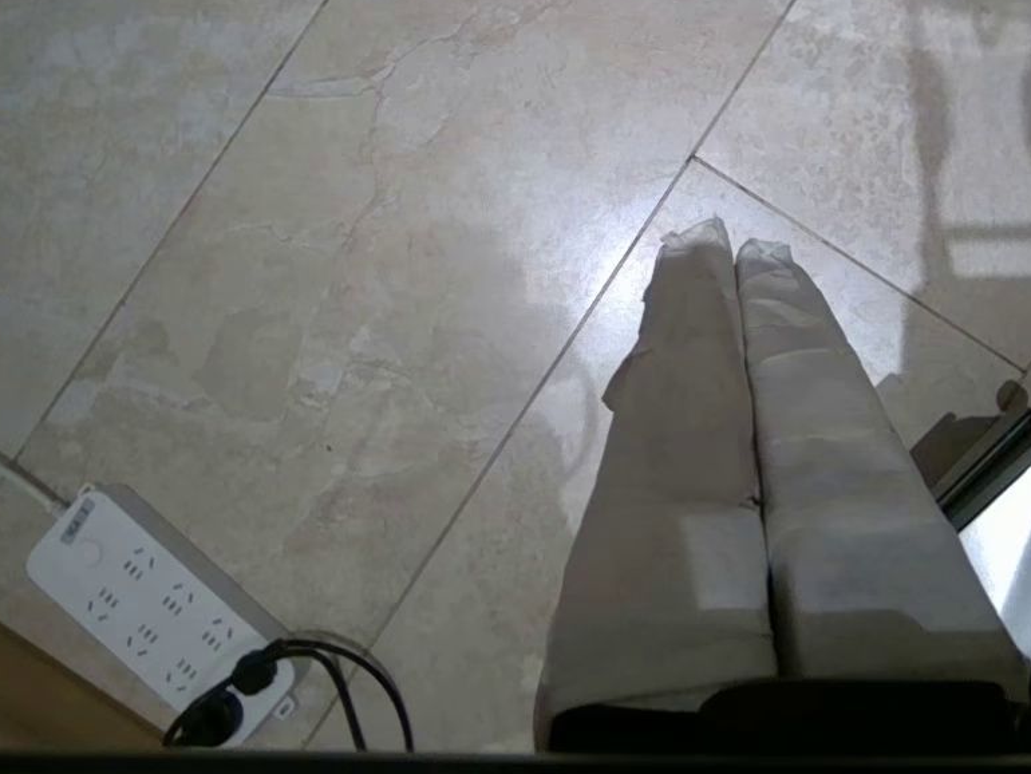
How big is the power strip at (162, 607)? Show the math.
Actual span ≈ 18.3 cm
Edges: (62, 515), (230, 670)
Span in the image = √((230 − 62)² + (670 − 515)²) = 229 px
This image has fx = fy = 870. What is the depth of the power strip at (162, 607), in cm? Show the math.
Distance = focal length × actual span ÷ span in the image = 870 × 18.3 ÷ 229 = 69.5 cm
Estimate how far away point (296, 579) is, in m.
0.709
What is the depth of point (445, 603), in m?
0.707
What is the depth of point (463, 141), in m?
0.730
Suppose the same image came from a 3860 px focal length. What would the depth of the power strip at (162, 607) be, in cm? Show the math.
Distance = focal length × actual span ÷ span in the image = 3860 × 18.3 ÷ 229 = 308.5 cm
